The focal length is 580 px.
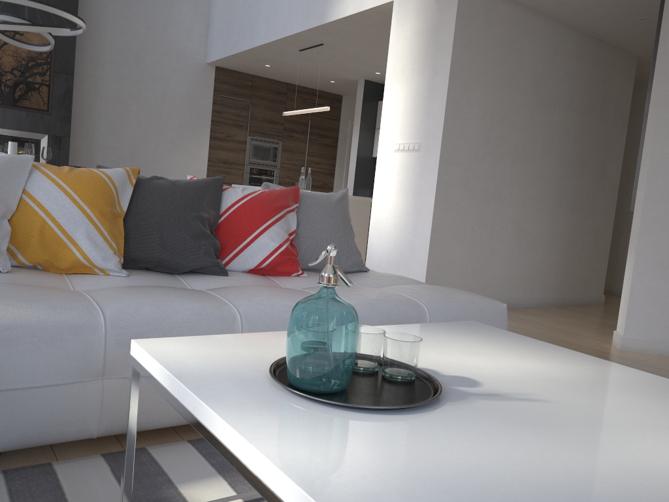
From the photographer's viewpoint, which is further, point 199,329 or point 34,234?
point 34,234

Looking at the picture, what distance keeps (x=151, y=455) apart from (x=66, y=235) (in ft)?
2.85

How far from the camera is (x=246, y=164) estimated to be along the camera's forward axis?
28.6 ft

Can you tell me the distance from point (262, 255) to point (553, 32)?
12.4ft

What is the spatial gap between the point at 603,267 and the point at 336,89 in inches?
196

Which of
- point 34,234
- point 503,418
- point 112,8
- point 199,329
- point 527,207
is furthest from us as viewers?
point 112,8

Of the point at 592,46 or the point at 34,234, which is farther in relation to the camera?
the point at 592,46

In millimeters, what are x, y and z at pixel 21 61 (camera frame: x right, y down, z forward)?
(-3561, -2150, 6585)

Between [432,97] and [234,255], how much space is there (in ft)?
8.55

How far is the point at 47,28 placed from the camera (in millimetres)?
4769

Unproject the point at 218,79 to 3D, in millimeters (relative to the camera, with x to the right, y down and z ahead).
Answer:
(-1660, -2454, 8292)

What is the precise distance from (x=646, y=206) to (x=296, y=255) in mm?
2456

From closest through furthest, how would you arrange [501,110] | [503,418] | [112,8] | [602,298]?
[503,418] < [501,110] < [602,298] < [112,8]

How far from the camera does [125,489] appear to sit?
1265 mm

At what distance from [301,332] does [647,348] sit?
3504 millimetres

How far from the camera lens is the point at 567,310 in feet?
17.5

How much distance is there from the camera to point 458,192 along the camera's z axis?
14.9 ft

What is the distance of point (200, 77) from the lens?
26.7ft

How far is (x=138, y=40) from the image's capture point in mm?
7602

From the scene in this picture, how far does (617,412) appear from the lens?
3.59 ft

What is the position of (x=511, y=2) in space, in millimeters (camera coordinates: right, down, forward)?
(1411, -1978, 4610)

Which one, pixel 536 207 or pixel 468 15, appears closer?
pixel 468 15

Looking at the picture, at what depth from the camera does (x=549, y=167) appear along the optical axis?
5.16 m
